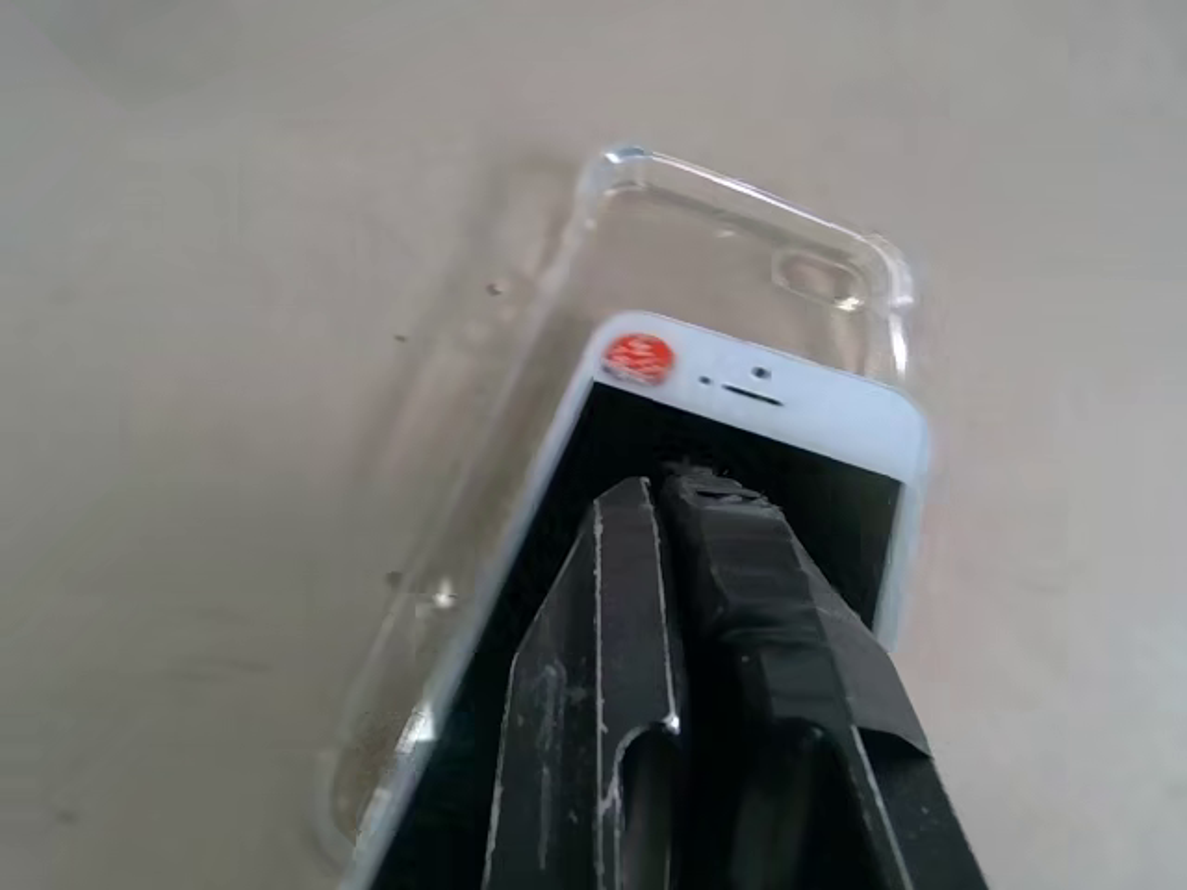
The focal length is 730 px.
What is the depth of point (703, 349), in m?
0.110
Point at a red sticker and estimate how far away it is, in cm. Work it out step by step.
Position in the image: (637, 356)
Edge pixels: (609, 347), (673, 367)
Apparent size = √((673 - 609)² + (367 - 347)²) = 67 px
True size ≈ 1.0 cm
Depth = focal length · true size / apparent size = 730 · 1.0 / 67 = 10.9 cm
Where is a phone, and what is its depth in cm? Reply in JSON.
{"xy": [664, 390], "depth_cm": 10.5}
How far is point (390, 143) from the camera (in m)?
0.125
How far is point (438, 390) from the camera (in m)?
0.111
